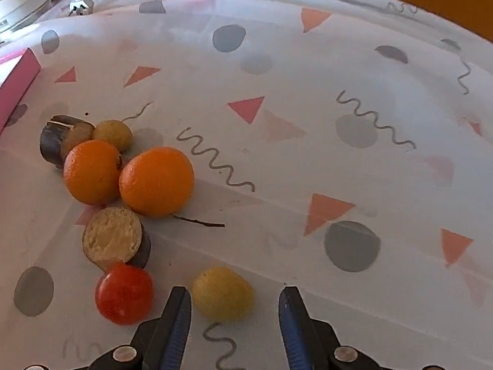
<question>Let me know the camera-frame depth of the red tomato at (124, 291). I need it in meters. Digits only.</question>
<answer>0.134</answer>
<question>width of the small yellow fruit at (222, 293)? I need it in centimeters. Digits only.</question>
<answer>2.8</answer>
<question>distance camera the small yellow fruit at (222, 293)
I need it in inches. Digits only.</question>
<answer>5.3</answer>
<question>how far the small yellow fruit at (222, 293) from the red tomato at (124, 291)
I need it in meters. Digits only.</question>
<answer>0.045</answer>
